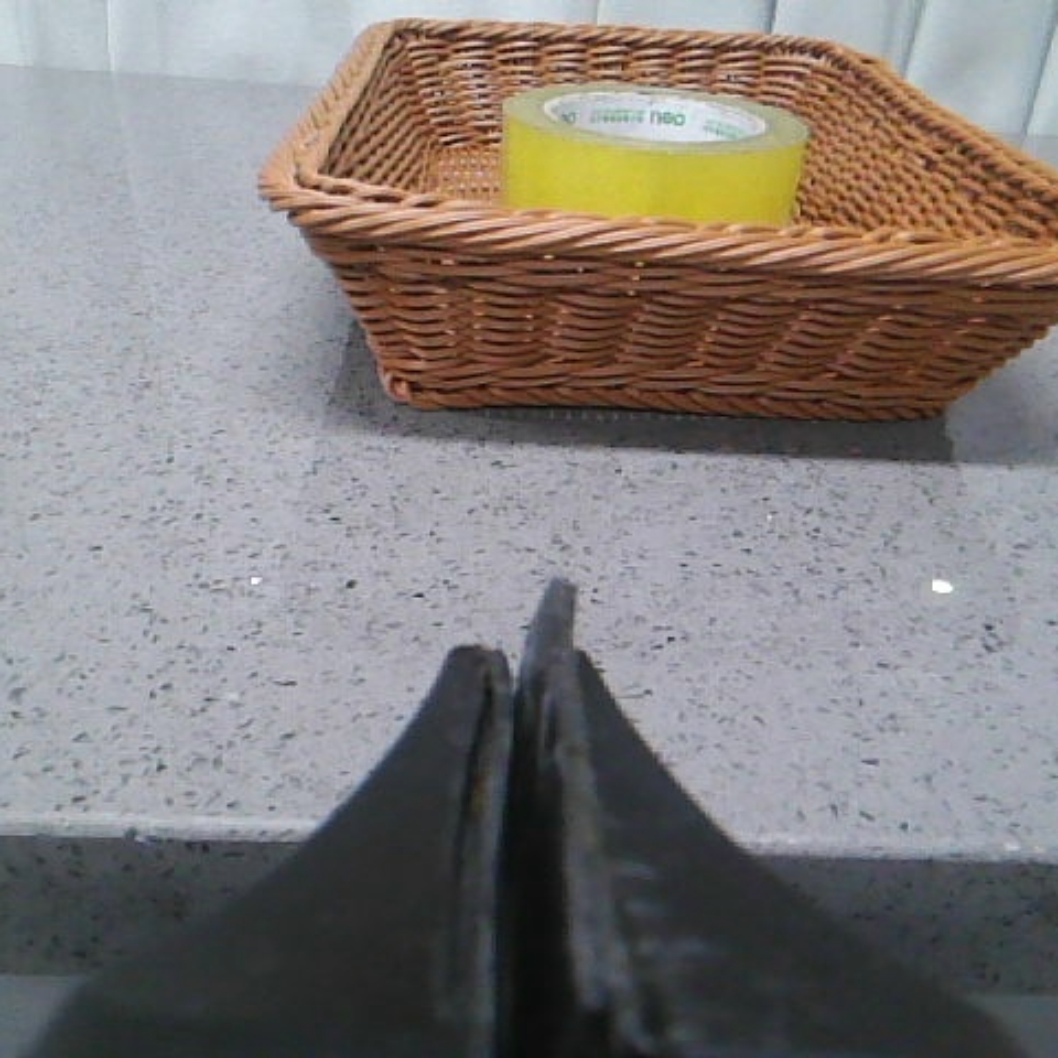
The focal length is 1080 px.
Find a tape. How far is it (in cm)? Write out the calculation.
Pixel: (594, 148)
Opposite edges: (503, 140), (800, 164)
Span in pixels = √((800 − 503)² + (164 − 140)²) = 298 px
True span ≈ 10.4 cm
Distance = focal length × true span / span in pixels = 1080 × 10.4 / 298 = 37.7 cm
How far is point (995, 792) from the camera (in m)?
0.201
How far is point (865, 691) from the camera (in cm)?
22.2
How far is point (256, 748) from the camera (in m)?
0.198
